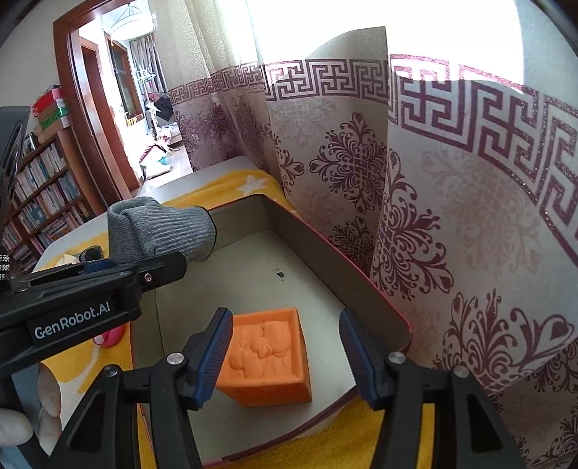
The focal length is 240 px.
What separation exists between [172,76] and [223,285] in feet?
1.902

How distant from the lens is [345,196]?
0.340m

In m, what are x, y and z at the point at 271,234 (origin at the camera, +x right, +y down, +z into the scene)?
(-0.023, 0.000, 0.301)

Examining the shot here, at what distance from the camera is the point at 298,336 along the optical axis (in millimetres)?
131

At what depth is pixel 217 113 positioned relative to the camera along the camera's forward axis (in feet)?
1.826

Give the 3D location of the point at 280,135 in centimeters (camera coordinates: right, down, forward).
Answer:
(-1.1, -12.8, 28.3)

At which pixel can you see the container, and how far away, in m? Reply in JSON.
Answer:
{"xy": [309, 236], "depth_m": 0.218}

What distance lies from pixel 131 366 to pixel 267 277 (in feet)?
0.597

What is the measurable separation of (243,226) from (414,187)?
217 millimetres

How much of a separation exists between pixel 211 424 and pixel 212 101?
660mm

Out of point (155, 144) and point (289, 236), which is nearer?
point (289, 236)

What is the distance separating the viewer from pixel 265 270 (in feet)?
0.842

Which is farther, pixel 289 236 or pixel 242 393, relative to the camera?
pixel 289 236

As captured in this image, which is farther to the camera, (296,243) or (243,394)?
(296,243)

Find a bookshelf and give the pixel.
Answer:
[42, 194]

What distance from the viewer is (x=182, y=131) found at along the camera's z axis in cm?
55.8

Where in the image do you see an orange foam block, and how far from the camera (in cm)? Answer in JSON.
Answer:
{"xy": [269, 360], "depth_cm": 12.4}

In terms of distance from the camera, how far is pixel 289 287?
23.3cm

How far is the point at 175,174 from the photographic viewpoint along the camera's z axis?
8.855 feet

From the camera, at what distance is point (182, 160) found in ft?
10.153
